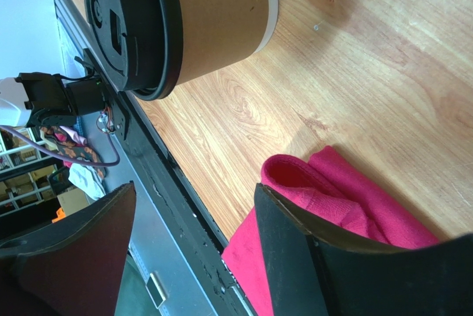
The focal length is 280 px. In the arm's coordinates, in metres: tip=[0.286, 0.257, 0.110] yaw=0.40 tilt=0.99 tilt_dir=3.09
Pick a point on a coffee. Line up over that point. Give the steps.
Coffee: at (195, 36)
Where the gripper would land: (279, 152)
Error right in the picture ≈ -0.023 m
Error up in the picture ≈ 0.072 m
Picture right, in the arm's axes = (cos(yaw), sin(yaw)) = (cos(0.40), sin(0.40)) = (0.921, 0.389)
Picture up, in the arm's axes = (-sin(yaw), cos(yaw)) = (-0.389, 0.921)
Move = error right × picture right + error up × picture up = -0.023 × (0.921, 0.389) + 0.072 × (-0.389, 0.921) = (-0.049, 0.057) m
Target = tip + move = (0.286, 0.257) + (-0.049, 0.057) = (0.237, 0.314) m
Distance to move = √((-0.049)² + 0.057²) = 0.075 m
Already lined up (within 0.02 m)? 0.075 ≥ 0.02, so no
